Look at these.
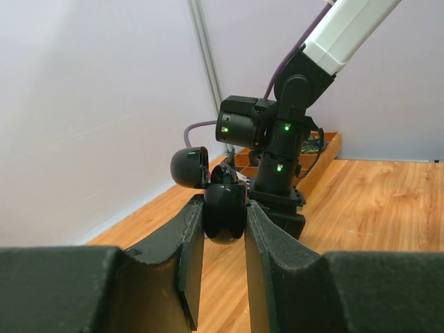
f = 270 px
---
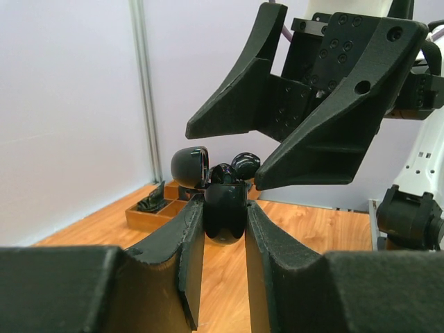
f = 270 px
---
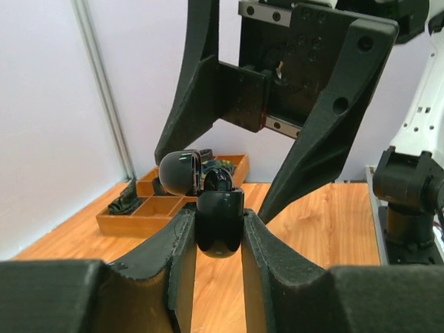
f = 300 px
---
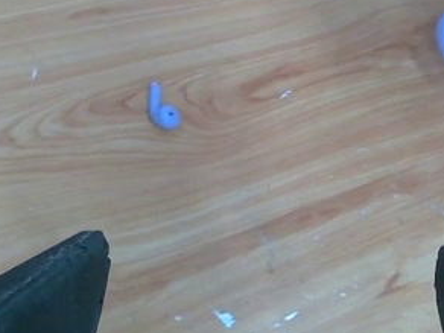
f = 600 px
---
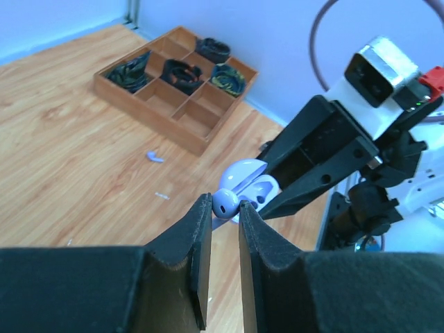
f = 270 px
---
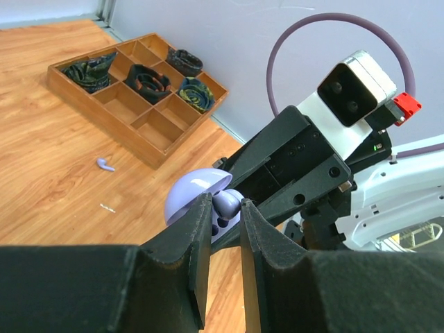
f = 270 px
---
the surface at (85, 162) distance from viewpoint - 0.459 m.
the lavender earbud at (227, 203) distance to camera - 0.138 m.
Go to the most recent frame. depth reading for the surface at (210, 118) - 0.754 m.
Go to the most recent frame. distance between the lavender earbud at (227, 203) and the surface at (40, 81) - 0.544 m.
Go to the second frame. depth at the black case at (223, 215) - 0.119 m.
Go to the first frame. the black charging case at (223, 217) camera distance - 0.121 m.
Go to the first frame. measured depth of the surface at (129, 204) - 0.760 m.
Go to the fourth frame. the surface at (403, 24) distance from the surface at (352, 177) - 0.141 m.
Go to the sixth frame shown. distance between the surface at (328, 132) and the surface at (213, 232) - 0.125 m.
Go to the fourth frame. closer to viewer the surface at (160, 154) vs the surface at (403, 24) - The surface at (160, 154).
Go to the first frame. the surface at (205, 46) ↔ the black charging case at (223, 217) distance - 0.921 m.
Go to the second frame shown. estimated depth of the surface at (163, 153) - 1.018 m.
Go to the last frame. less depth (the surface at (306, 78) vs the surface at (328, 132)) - The surface at (328, 132).
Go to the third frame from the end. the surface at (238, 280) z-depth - 0.367 m.
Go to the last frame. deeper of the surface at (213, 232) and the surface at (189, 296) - The surface at (213, 232).
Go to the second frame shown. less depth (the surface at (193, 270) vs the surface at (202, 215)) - The surface at (193, 270).
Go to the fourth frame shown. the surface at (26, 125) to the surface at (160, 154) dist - 0.082 m.
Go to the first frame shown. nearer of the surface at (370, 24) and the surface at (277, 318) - The surface at (277, 318).
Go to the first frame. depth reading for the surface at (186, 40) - 0.878 m.
